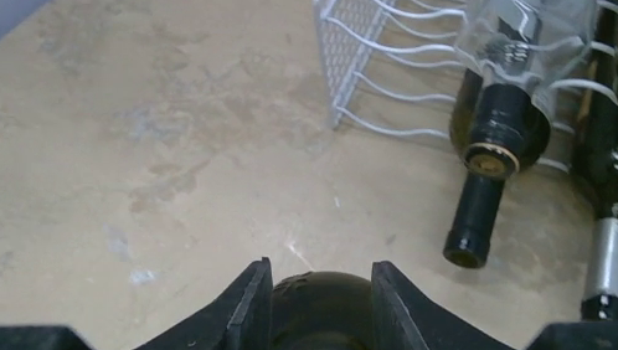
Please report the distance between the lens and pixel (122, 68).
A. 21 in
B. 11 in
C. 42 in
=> A. 21 in
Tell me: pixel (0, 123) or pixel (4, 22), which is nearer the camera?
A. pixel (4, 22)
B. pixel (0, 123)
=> B. pixel (0, 123)
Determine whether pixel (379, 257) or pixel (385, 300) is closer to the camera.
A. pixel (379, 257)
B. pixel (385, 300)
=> B. pixel (385, 300)
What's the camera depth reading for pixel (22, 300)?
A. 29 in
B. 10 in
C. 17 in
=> C. 17 in
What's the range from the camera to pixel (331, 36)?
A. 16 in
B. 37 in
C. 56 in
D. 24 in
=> A. 16 in
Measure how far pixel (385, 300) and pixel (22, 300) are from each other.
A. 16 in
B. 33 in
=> A. 16 in
